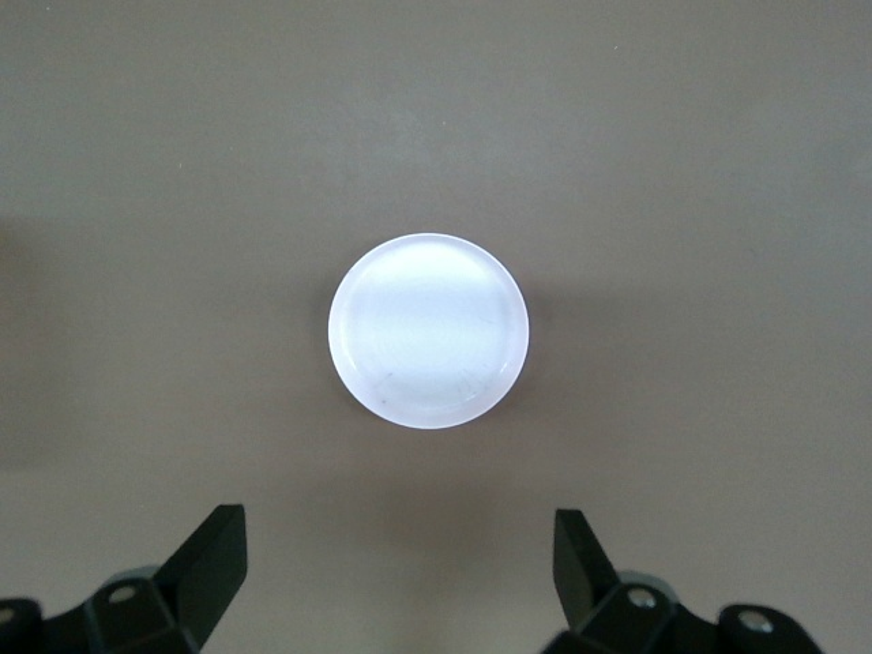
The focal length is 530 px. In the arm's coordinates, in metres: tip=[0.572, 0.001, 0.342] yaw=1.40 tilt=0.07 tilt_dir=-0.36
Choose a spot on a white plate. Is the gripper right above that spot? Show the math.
White plate: pixel (428, 330)
Spot straight below the gripper: (429, 325)
Gap right in the image ≈ 0.000 m
Gap up in the image ≈ -0.004 m
Image right, in the arm's axes = (cos(yaw), sin(yaw)) = (cos(1.40), sin(1.40)) = (0.170, 0.985)
Image up, in the arm's axes = (-sin(yaw), cos(yaw)) = (-0.985, 0.170)
Move = gap right × image right + gap up × image up = 0.000 × (0.170, 0.985) + (-0.004) × (-0.985, 0.170) = (0.004, -0.001) m
Goal = tip + move = (0.572, 0.001) + (0.004, -0.001) = (0.576, 0.000) m
Distance to move = √(0.004² + (-0.001)²) = 0.004 m
Lined up (within 0.02 m)? 0.004 < 0.02, so yes
